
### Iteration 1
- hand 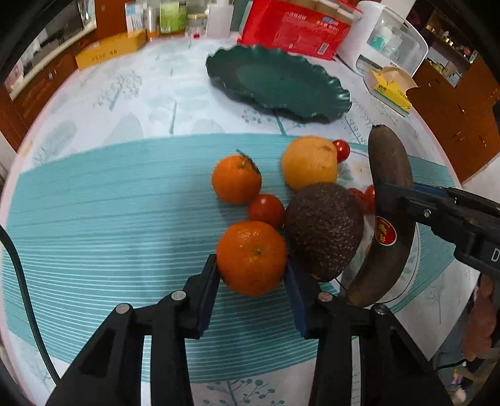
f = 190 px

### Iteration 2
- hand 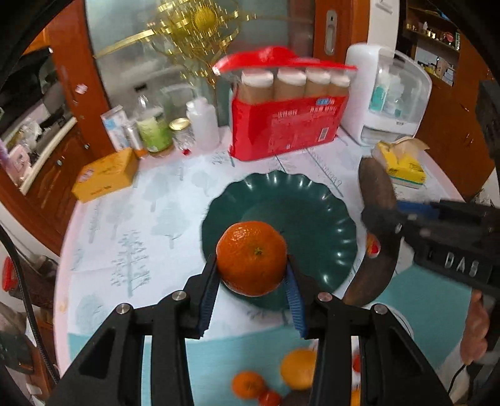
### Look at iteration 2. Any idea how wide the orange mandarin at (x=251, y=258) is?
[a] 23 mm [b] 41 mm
b

